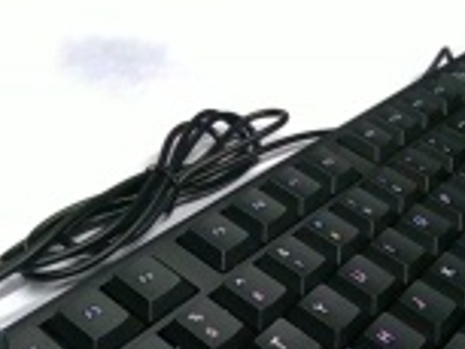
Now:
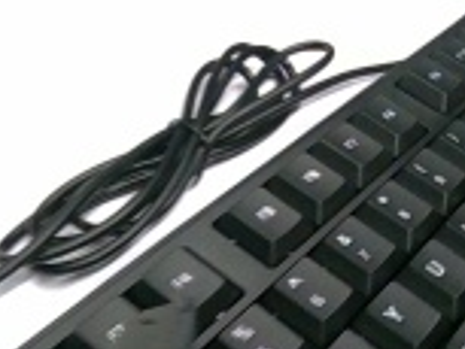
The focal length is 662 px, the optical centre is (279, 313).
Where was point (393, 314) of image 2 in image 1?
[320, 307]
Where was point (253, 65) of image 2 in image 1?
[220, 127]
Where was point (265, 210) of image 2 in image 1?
[220, 229]
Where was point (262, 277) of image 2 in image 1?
[215, 280]
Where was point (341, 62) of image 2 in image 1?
[295, 125]
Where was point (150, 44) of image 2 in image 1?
[136, 110]
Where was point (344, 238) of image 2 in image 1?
[284, 251]
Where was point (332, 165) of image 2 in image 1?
[278, 198]
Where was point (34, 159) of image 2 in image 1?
[33, 195]
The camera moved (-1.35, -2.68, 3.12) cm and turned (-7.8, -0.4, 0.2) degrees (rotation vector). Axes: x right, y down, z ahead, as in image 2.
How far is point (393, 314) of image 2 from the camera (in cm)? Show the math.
In image 1: (320, 307)
Lens distortion: small
Without the rotation = (320, 307) rotated by (7.8, 0.4, -0.2) degrees = (325, 216)
Shift in y = 216 - 314 = -98 px
Pixels from centre = 216 - 313 = -97 px
Depth = (focal length * move down - pixels from centre * move ahead) / shift = (662 * (-2.68) - (-97) * 3.12) / (-98) = (-1774.16 - (-302.64)) / (-98) = -1471.52 / (-98) = 15.0 cm
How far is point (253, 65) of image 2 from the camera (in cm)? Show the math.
In image 1: (220, 127)
Lens distortion: small
Without the rotation = (220, 127) rotated by (7.8, 0.4, -0.2) degrees = (221, 26)
Shift in y = 26 - 65 = -39 px
Pixels from centre = 26 - 313 = -287 px
Depth = (focal length * move down - pixels from centre * move ahead) / shift = (662 * (-2.68) - (-287) * 3.12) / (-39) = (-1774.16 - (-895.44)) / (-39) = -878.72 / (-39) = 22.5 cm
